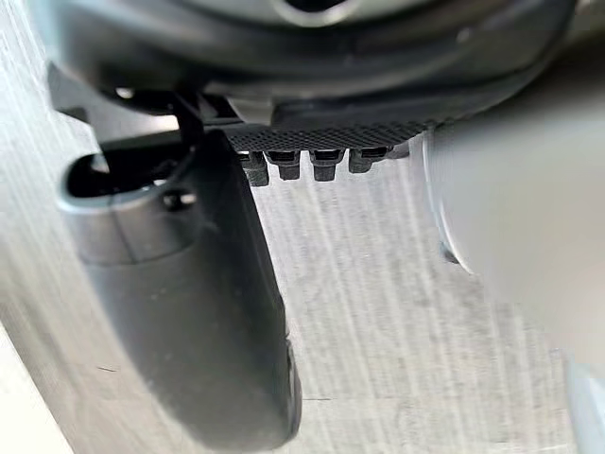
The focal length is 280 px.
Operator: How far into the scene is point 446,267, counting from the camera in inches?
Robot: about 26.2 inches
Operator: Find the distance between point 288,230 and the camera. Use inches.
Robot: about 29.1 inches
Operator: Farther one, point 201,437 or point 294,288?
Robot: point 294,288
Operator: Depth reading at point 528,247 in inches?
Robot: about 3.9 inches
